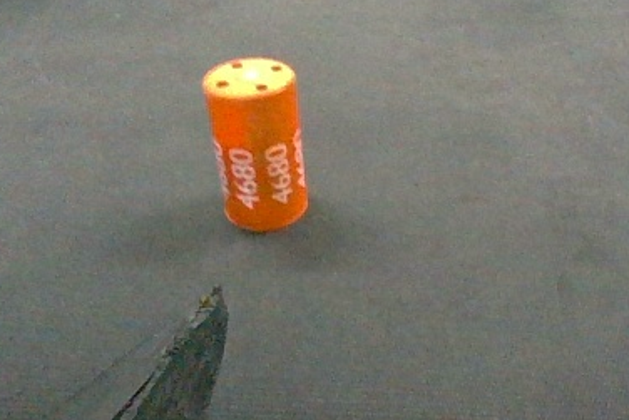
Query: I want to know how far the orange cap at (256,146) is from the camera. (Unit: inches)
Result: 13.0 in
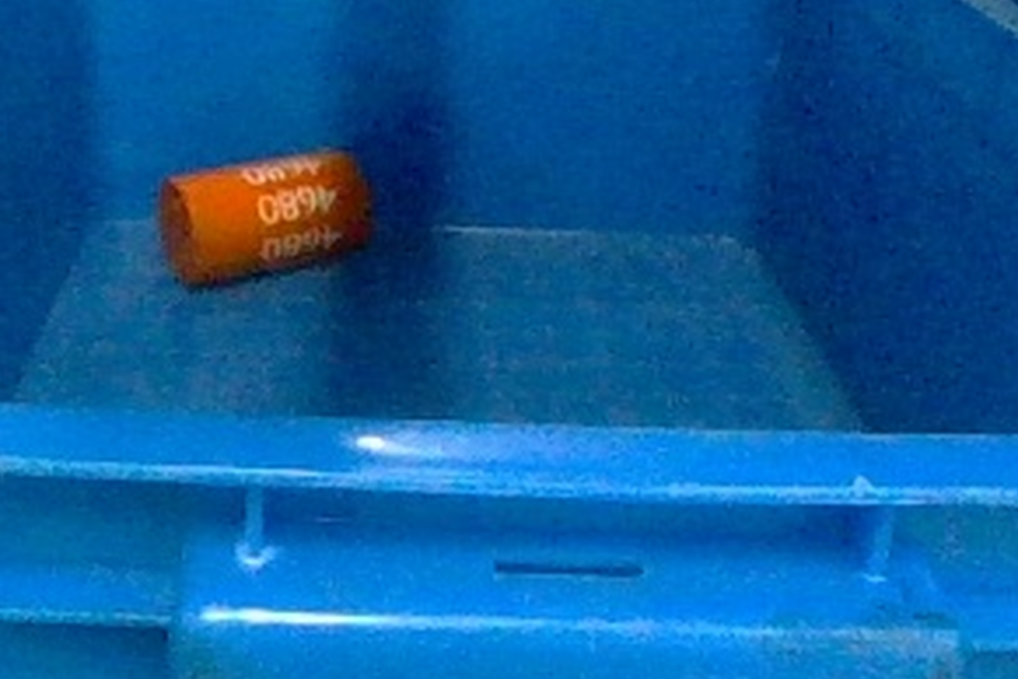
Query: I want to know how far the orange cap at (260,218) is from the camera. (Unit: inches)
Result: 22.3 in
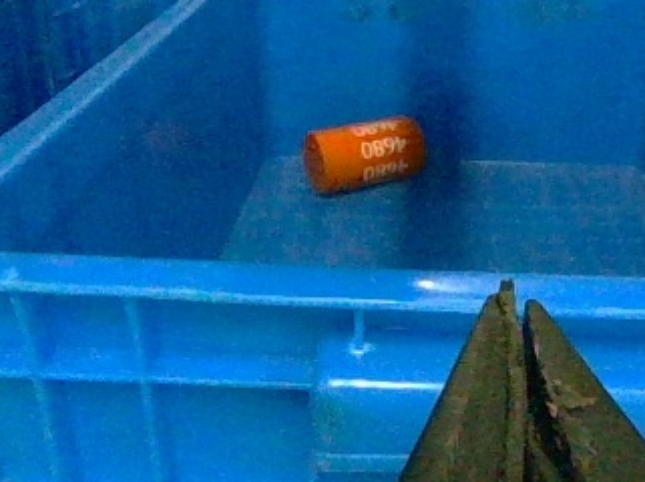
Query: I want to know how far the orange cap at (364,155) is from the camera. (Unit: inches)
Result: 22.3 in
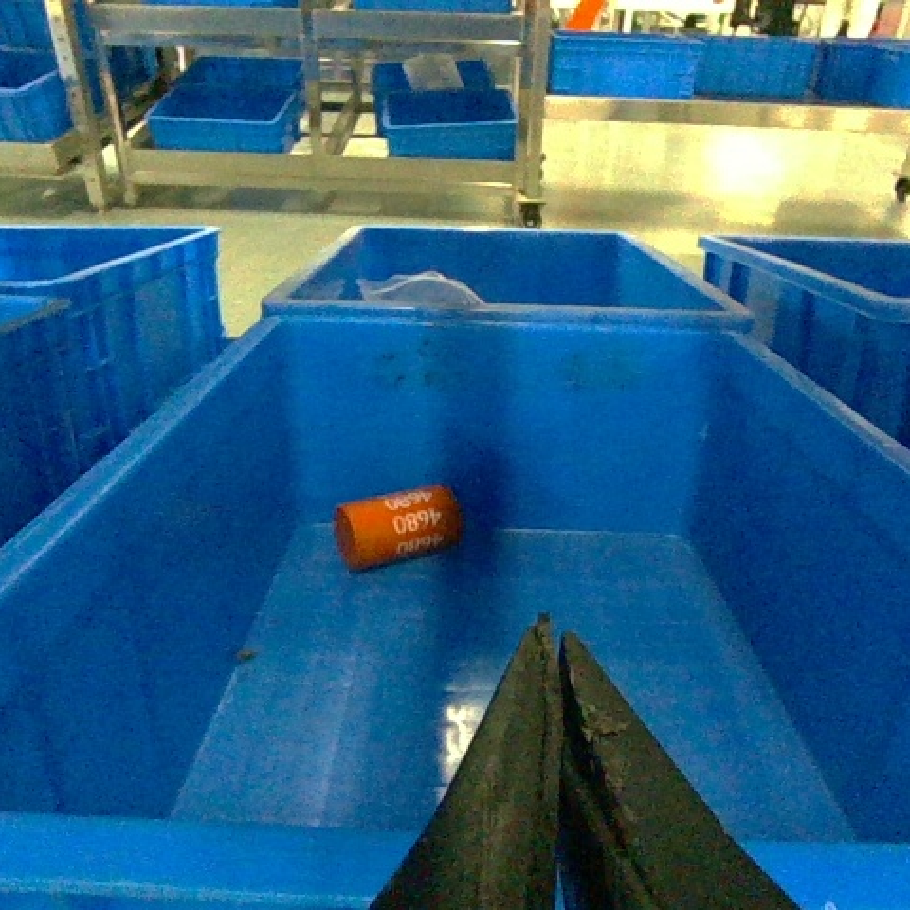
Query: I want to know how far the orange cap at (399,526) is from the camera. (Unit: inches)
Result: 20.2 in
